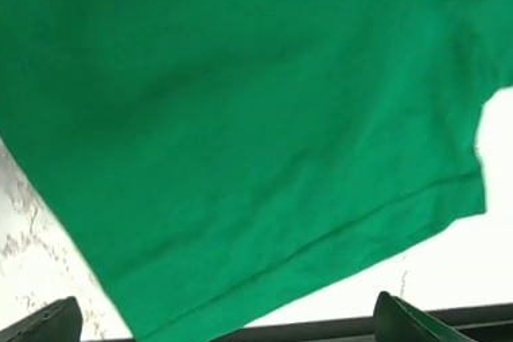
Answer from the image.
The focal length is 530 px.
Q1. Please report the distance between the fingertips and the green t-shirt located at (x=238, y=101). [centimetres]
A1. 7.8 cm

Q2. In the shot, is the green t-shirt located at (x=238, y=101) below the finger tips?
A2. no

